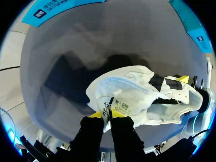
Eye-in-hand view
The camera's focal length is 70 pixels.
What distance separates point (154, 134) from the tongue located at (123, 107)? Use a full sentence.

Measured point to point, point (154, 134) and the tongue located at (123, 107) are 276mm apart.

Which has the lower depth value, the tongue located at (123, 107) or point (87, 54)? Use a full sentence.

Of the tongue located at (123, 107) and point (87, 54), the shallower in depth is the tongue located at (123, 107).

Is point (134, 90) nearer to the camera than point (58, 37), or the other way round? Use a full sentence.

Weighing point (58, 37) against point (134, 90) for camera distance, the nearer is point (134, 90).

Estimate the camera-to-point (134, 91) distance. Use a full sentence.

From the viewpoint of this photo, point (134, 91) is 104mm away.

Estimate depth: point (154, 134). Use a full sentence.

Point (154, 134) has a depth from the camera of 198mm.

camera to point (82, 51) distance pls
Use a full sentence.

Point (82, 51) sits 157mm from the camera.

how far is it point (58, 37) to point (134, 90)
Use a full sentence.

distance from point (58, 37) to point (134, 90) is roughly 254mm

